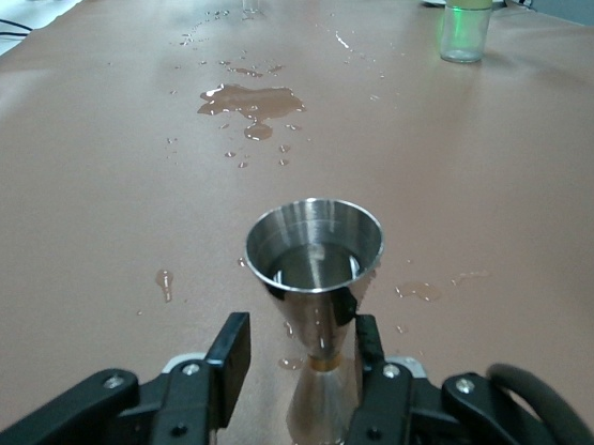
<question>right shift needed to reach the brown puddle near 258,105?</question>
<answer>No</answer>
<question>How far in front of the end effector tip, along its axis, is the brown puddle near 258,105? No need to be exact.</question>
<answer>16 in</answer>
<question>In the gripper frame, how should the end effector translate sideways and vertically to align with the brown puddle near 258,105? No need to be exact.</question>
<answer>Left: 3 in; up: 6 in</answer>
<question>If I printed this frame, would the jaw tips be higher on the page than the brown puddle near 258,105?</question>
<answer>No</answer>
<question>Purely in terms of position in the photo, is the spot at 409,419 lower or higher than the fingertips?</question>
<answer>Lower</answer>
